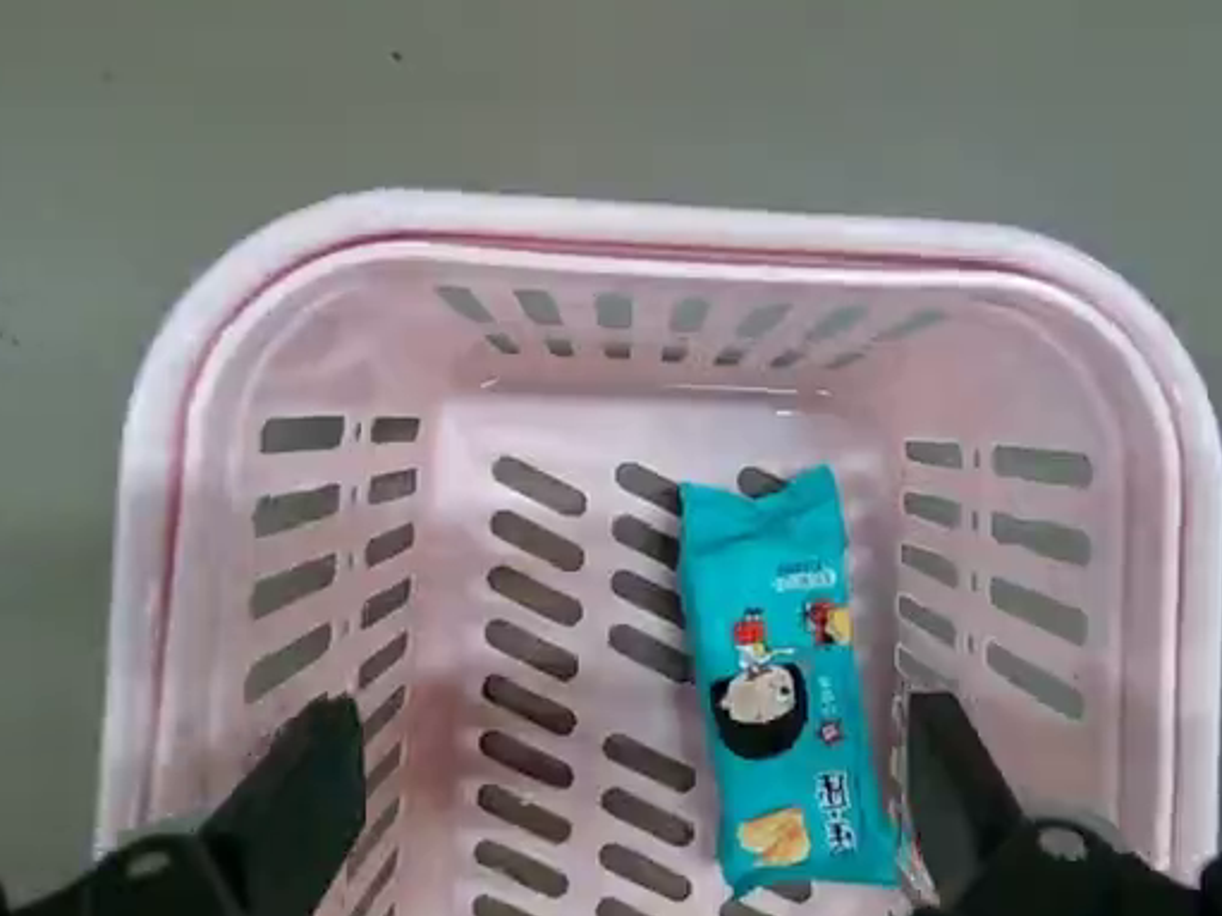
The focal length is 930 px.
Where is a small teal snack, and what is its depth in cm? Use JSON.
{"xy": [764, 563], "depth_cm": 28.7}
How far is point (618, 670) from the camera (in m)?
0.313
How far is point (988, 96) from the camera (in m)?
0.332
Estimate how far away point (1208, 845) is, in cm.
17.0
